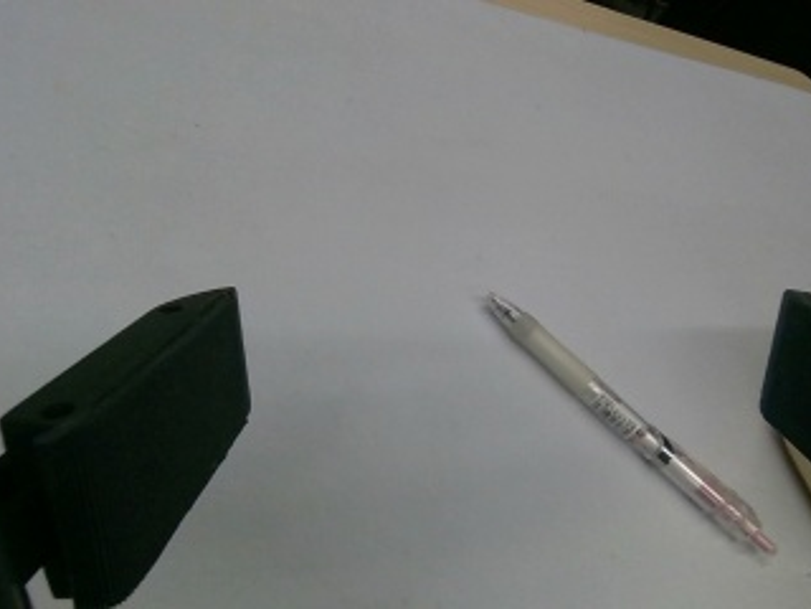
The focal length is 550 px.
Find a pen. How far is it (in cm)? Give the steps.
Pixel: (698, 483)
Endpoints: (488, 301), (773, 548)
Span in the image = √((773 - 488)² + (548 - 301)²) = 377 px
Real span ≈ 14.9 cm
Depth = focal length × real span / span in the image = 550 × 14.9 / 377 = 21.7 cm
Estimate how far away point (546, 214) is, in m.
0.282
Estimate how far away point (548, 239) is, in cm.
27.2
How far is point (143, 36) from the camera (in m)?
0.241
